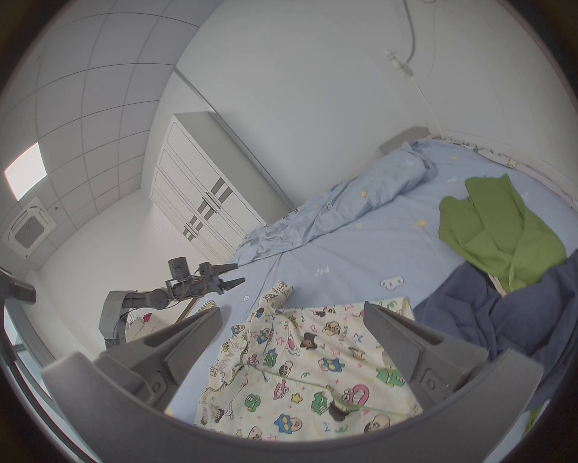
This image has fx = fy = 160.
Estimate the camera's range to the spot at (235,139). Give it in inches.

62.4

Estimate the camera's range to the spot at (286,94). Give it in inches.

46.4

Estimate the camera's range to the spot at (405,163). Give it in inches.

19.8

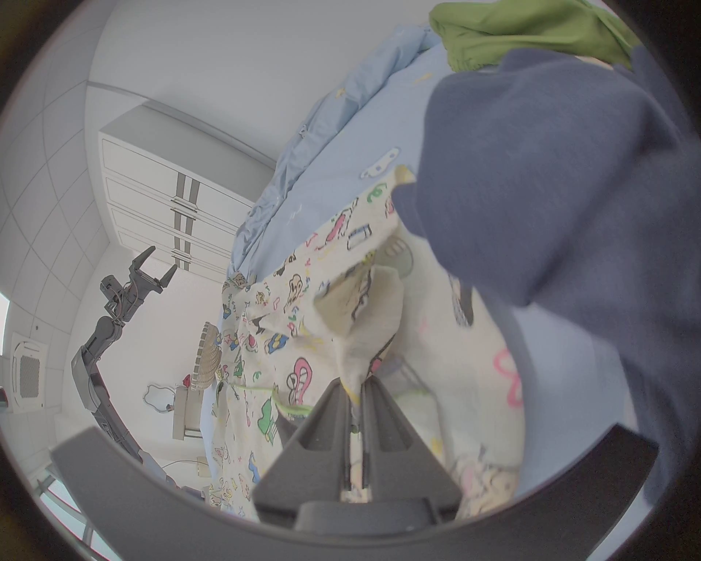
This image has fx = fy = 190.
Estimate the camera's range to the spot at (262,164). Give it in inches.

54.4

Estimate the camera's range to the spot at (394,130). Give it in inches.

7.1

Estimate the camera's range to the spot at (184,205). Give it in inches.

44.2

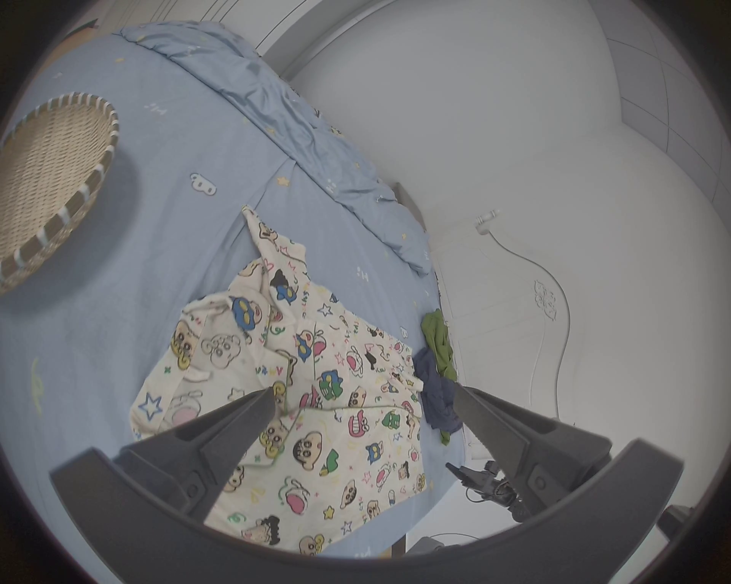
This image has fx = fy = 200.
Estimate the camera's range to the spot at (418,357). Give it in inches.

23.8

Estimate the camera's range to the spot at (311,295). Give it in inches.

12.7

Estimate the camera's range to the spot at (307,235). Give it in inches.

15.9

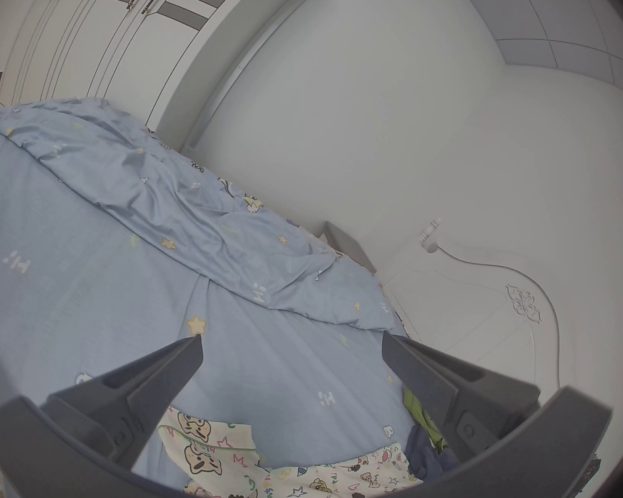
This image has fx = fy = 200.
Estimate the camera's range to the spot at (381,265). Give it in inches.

56.6

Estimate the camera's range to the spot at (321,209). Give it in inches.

60.5

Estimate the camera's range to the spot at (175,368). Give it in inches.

2.4

